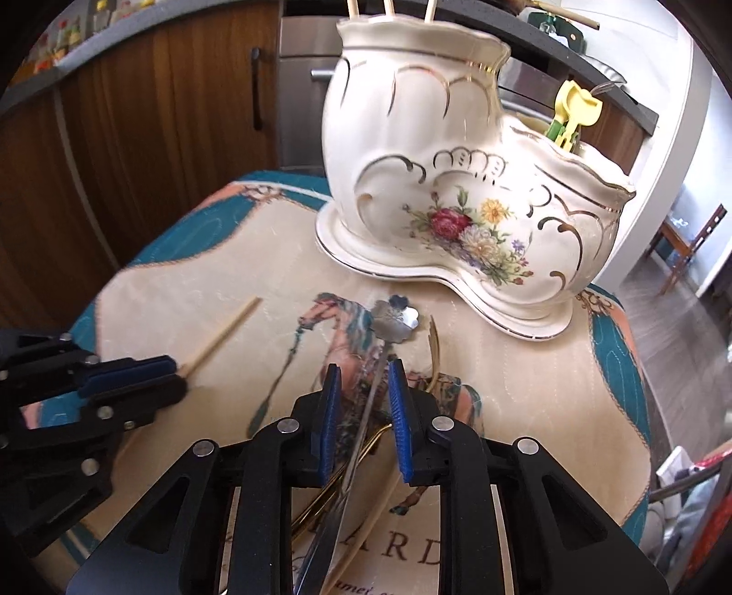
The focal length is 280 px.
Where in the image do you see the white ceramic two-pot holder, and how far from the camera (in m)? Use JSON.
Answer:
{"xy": [458, 183], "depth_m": 0.110}

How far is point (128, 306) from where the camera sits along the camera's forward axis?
0.147m

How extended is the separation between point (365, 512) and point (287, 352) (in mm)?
90

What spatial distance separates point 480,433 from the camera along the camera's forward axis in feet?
0.408

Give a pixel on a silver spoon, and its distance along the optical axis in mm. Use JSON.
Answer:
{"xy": [395, 316], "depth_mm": 159}

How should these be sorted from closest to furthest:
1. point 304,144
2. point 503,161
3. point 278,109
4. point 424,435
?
point 424,435
point 503,161
point 278,109
point 304,144

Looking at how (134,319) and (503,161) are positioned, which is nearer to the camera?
(503,161)

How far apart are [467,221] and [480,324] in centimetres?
7.4

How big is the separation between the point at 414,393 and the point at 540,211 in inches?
3.55

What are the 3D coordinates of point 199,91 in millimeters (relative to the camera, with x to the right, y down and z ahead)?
(-276, -349, 305)

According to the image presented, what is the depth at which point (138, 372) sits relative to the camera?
0.327ft

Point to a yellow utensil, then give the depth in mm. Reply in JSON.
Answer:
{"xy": [573, 114], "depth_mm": 98}

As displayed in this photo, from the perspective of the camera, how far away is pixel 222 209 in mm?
217

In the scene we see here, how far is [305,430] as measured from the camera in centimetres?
7.8

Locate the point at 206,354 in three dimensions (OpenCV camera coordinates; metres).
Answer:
(-0.089, 0.029, 0.138)

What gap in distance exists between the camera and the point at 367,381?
0.140 m

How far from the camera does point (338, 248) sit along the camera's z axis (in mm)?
170

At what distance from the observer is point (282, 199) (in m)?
0.231

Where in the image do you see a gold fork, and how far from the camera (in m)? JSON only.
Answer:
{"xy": [432, 348], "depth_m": 0.155}

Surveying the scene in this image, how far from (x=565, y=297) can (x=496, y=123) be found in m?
0.095

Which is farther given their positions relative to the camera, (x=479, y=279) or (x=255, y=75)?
(x=255, y=75)
